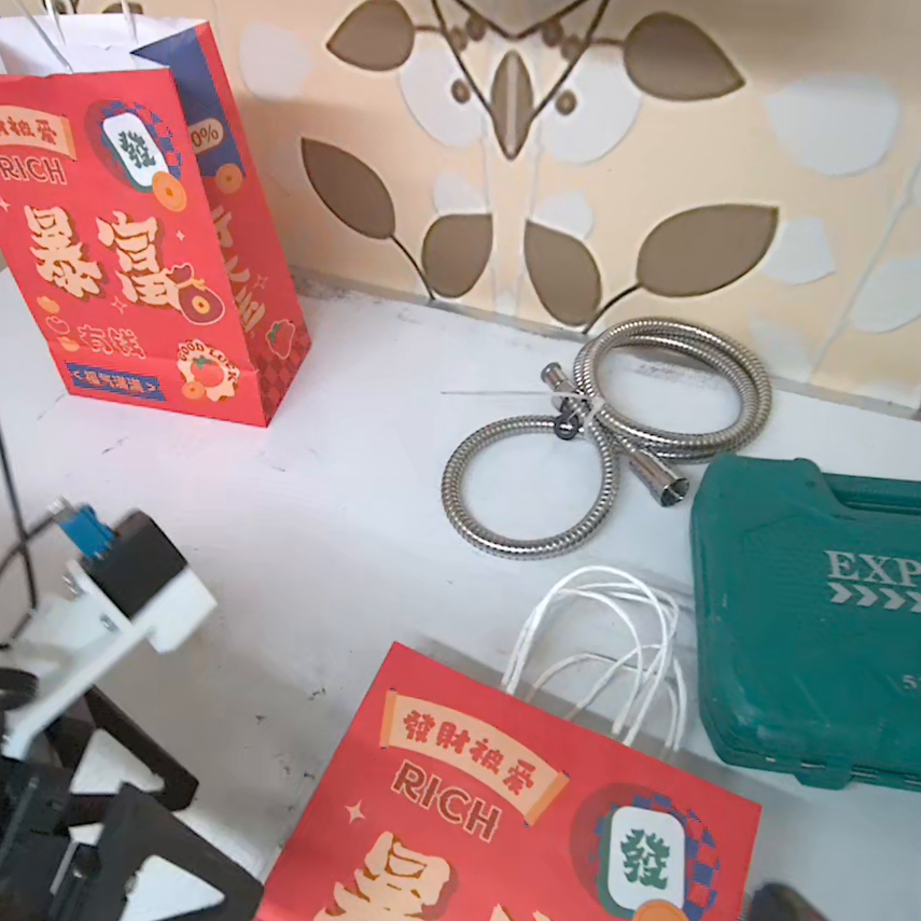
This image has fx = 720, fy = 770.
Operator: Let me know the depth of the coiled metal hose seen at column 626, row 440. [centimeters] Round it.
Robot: Roughly 55 cm from the viewpoint.
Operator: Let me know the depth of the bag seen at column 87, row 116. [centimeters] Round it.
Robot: Roughly 47 cm from the viewpoint.
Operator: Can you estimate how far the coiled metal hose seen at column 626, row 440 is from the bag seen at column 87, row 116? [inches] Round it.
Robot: The distance is about 17 in.
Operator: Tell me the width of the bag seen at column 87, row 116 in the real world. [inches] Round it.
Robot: 8 in
